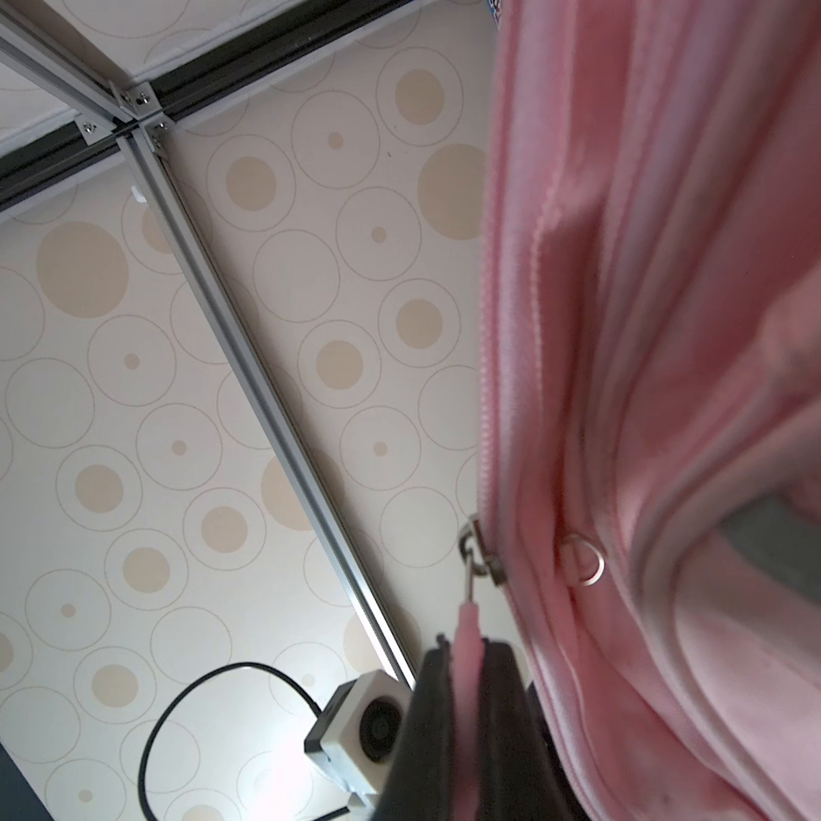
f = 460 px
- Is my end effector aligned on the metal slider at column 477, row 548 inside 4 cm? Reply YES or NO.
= YES
